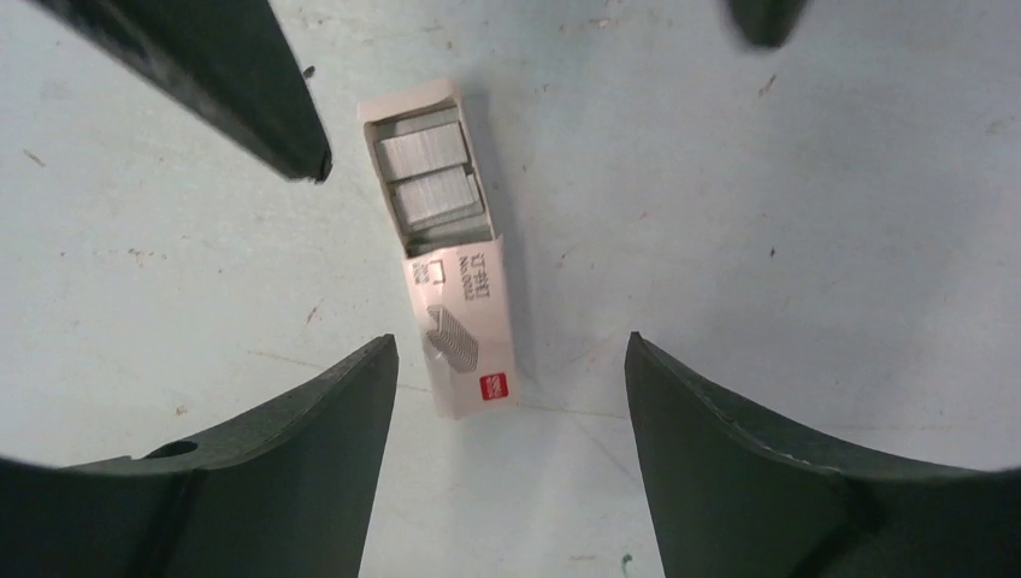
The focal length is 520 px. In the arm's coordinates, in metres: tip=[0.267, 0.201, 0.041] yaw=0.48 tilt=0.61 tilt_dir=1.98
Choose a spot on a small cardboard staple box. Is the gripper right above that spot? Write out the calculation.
Small cardboard staple box: at (415, 127)
Spot straight below the gripper: (508, 334)
Offset right in the picture ≈ -0.028 m
Offset up in the picture ≈ 0.062 m
Picture right, in the arm's axes = (cos(yaw), sin(yaw)) = (cos(0.48), sin(0.48)) = (0.887, 0.462)
Picture up, in the arm's axes = (-sin(yaw), cos(yaw)) = (-0.462, 0.887)
Move = offset right * picture right + offset up * picture up = -0.028 * (0.887, 0.462) + 0.062 * (-0.462, 0.887) = (-0.053, 0.042) m
Target = tip + move = (0.267, 0.201) + (-0.053, 0.042) = (0.214, 0.243) m
Length of the move = sqrt((-0.053)^2 + 0.042^2) = 0.068 m
Lined up (within 0.02 m)? 0.068 >= 0.02, so no
